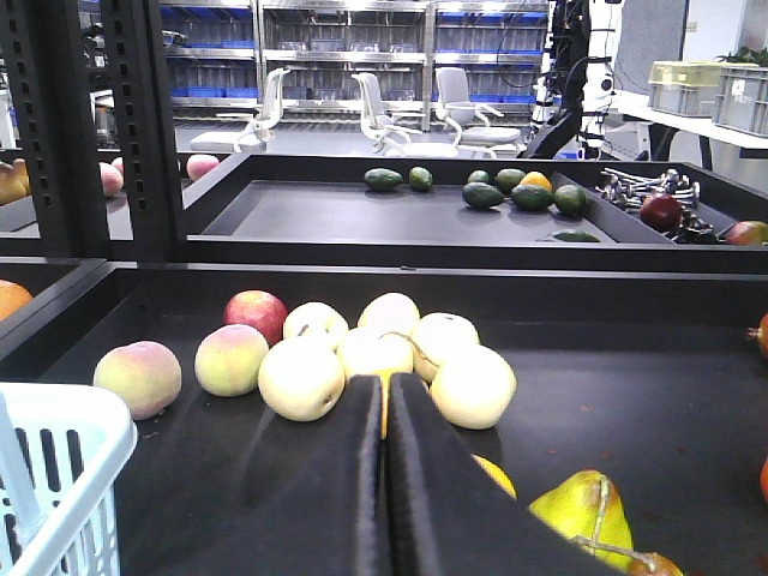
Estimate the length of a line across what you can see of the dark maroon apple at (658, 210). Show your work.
Actual span: about 7.7 cm
Edges: (643, 203), (679, 221)
Span in the image = sqrt((679 - 643)^2 + (221 - 203)^2) = 40 px
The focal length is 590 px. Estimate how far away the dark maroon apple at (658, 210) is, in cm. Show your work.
Depth = focal length * actual span / span in the image = 590 * 7.7 / 40 = 113.6 cm
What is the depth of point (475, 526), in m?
0.068
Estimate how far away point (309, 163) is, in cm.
157.1
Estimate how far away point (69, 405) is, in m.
0.365
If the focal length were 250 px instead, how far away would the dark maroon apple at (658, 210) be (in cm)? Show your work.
Depth = focal length * actual span / span in the image = 250 * 7.7 / 40 = 48.1 cm
